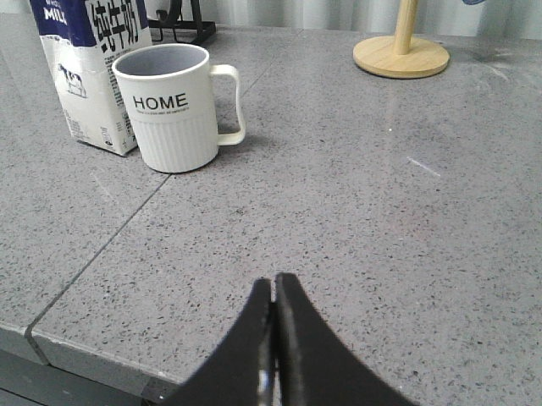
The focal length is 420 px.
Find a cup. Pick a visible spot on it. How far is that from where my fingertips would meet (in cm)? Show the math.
Where the fingertips would meet: pixel (279, 307), depth ≈ 11.7 cm
Cup: pixel (163, 79), depth ≈ 33.1 cm
Ahead = object depth − fingertip depth = 33.1 − 11.7 = 21.4 cm
Right of the fingertips ≈ -8.6 cm
Down from the fingertips ≈ -12.1 cm
Straight-line distance = √(ahead² + right² + down²) = √(21.4² + (-8.6)² + (-12.1)²) = 26.0 cm
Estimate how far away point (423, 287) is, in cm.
27.7
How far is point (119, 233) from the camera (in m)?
0.333
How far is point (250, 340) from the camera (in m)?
0.081
